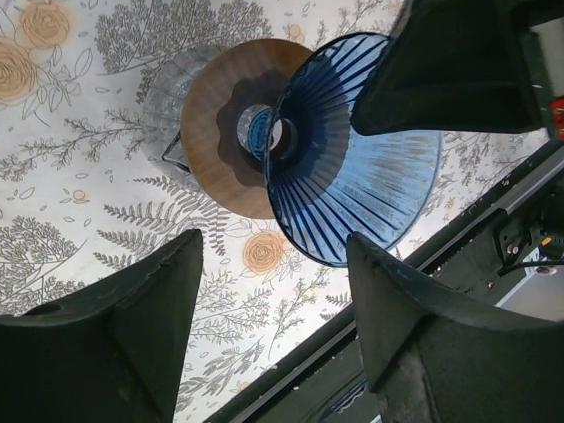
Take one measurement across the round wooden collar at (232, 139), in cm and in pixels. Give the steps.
True size ≈ 8.8 cm
Edge pixels: (218, 202), (257, 40)
Size in pixels = √((257 - 218)² + (202 - 40)²) = 167 px
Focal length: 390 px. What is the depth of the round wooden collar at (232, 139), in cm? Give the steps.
Depth = focal length · true size / size in pixels = 390 · 8.8 / 167 = 20.6 cm
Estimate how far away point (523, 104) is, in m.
0.14
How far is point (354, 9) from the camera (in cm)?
34.3
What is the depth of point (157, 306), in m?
0.09
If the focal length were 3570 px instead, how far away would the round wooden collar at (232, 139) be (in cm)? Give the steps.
Depth = focal length · true size / size in pixels = 3570 · 8.8 / 167 = 188.1 cm
